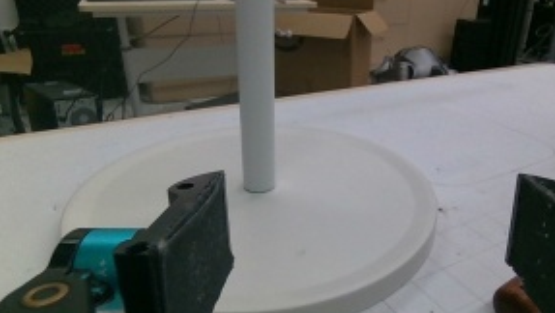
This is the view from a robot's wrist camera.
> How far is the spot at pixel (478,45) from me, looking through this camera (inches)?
120.8in, roughly.
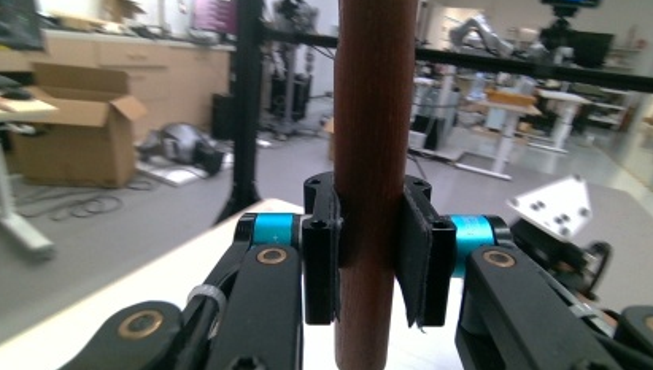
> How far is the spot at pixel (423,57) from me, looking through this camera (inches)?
42.4in, roughly.
